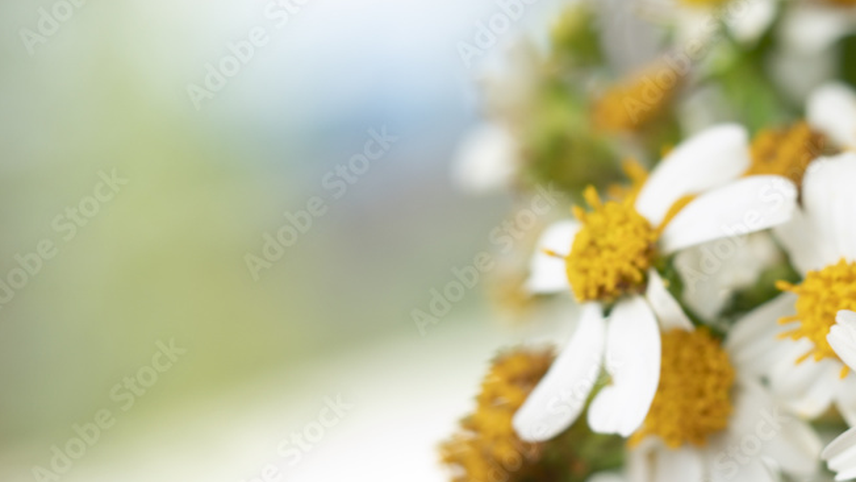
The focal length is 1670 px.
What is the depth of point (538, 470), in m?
0.140
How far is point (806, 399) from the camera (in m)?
0.131
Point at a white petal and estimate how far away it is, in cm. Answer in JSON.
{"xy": [730, 212], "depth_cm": 12.8}
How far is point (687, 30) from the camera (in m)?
0.170
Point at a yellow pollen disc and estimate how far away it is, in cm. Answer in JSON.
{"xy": [497, 443], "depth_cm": 13.7}
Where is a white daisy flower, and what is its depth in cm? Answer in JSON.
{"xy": [634, 278], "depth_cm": 13.3}
